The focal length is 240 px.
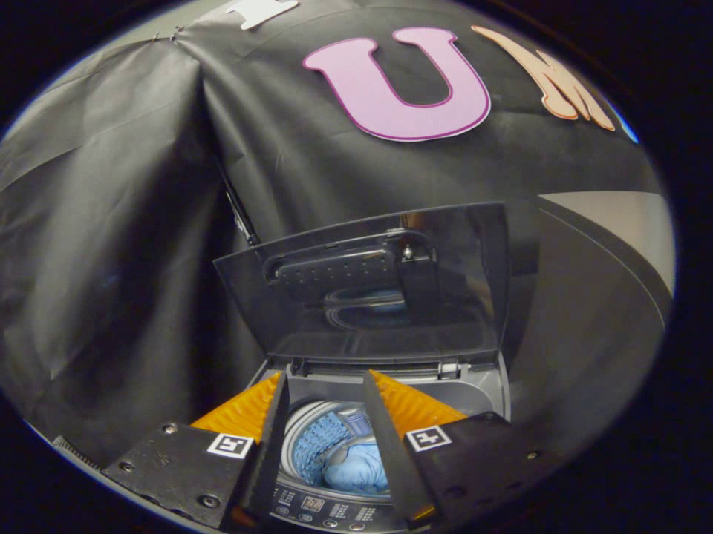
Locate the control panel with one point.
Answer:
[320,509]

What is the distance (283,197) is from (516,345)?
20.75 inches

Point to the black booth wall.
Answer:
(97, 245)

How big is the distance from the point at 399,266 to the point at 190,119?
480 millimetres

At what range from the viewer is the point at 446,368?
0.920 ft

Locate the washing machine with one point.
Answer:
[475, 394]

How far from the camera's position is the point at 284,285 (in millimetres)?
276

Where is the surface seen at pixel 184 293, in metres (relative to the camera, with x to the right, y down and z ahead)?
(-0.282, 0.048, 0.327)

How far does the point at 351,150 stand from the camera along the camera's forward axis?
0.37 m

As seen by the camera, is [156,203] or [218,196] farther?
[218,196]

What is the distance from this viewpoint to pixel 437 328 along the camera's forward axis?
0.862 ft

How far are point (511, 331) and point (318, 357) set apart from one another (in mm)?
339

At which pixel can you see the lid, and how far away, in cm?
(365, 282), 24.9 cm

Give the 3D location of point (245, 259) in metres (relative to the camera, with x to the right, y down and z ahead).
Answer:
(-0.133, -0.012, 0.272)

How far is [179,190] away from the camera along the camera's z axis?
31.1 centimetres

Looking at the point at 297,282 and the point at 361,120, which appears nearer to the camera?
the point at 297,282

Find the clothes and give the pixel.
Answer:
(357, 469)

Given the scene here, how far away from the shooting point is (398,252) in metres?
0.23

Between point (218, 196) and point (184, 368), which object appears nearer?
point (184, 368)

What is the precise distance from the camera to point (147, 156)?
24.1 cm

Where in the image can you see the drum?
(309, 445)

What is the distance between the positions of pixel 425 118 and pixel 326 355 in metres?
0.45

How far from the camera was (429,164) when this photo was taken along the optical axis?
0.35 m
